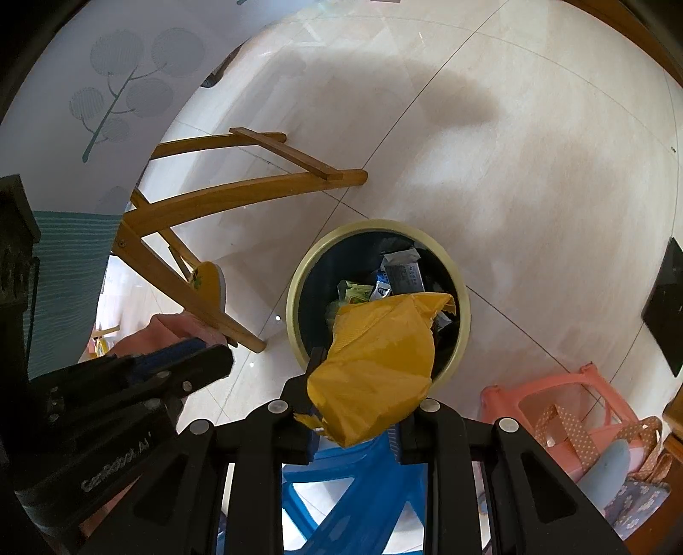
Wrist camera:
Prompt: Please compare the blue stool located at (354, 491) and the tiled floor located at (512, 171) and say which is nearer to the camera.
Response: the blue stool

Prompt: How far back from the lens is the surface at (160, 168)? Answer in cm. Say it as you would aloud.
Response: one hundred eleven centimetres

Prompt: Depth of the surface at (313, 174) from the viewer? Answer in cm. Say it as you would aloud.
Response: forty-nine centimetres

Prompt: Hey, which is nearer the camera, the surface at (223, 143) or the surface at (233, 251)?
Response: the surface at (223, 143)

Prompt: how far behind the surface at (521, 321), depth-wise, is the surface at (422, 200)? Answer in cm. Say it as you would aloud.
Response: nine centimetres

